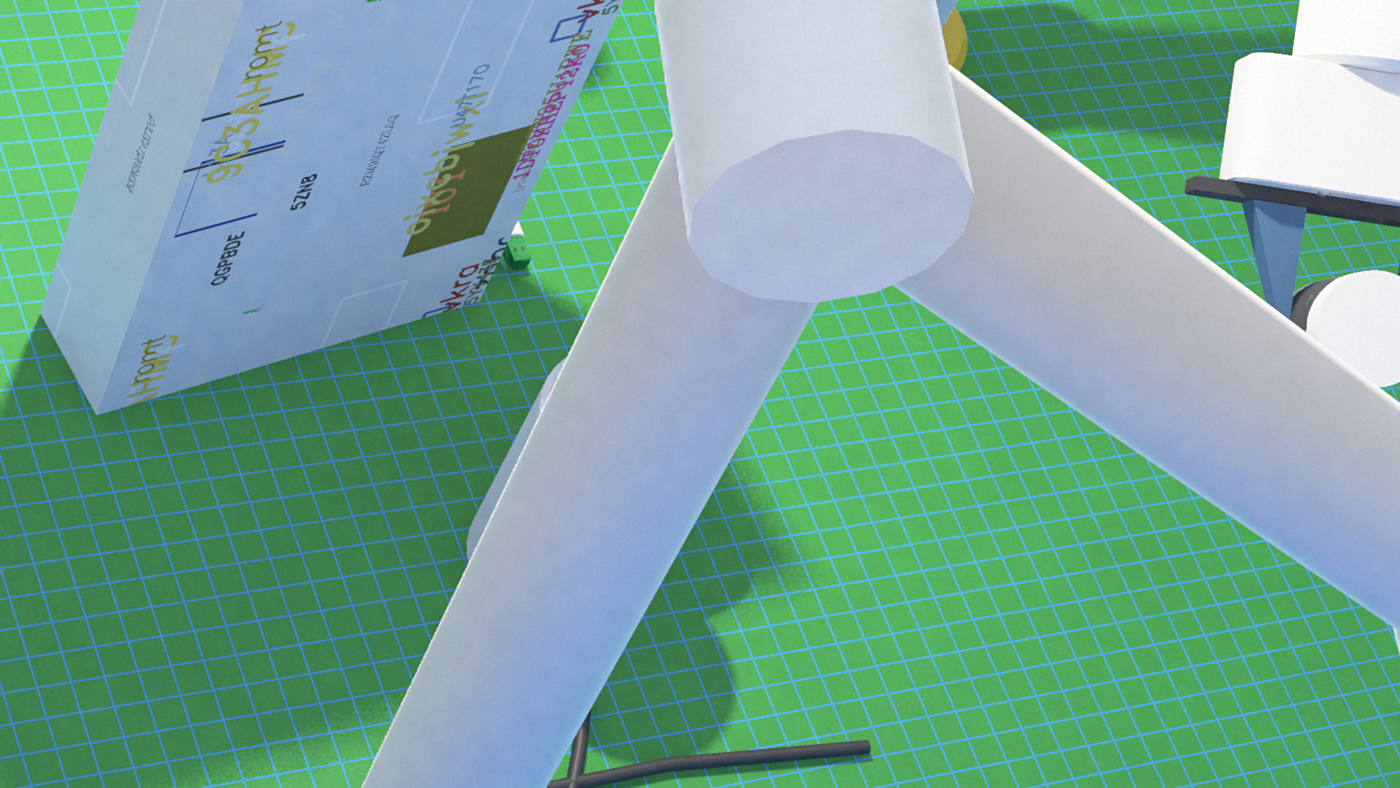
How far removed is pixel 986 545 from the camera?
1.52 m

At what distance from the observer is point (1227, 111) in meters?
1.72

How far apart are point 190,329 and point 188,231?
7.3 centimetres

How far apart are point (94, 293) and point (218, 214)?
0.262 feet

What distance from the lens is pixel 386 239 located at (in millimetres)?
1418

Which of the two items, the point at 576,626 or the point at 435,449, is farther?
the point at 435,449

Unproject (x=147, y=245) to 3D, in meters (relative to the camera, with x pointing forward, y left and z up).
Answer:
(1.335, 0.202, 0.054)

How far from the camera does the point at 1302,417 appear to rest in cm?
90.1

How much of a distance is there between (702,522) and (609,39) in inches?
9.91

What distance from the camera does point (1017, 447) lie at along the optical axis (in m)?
1.56

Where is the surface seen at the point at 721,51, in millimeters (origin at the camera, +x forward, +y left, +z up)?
(799, -5, 75)

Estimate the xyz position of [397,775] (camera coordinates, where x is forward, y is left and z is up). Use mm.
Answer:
(1048, 87, -110)

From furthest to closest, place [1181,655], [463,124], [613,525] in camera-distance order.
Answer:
[1181,655] → [463,124] → [613,525]

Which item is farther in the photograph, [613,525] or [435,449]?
[435,449]

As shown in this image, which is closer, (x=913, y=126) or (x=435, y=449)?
(x=913, y=126)

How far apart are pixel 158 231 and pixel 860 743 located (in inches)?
13.61

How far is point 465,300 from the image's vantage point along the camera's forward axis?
1.50 meters

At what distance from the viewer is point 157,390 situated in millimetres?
1423

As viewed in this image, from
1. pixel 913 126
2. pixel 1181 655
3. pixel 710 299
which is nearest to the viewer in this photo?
pixel 913 126

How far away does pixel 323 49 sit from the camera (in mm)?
1274

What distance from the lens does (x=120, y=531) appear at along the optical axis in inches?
54.68

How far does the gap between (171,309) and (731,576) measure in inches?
10.07

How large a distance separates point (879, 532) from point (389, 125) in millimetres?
295
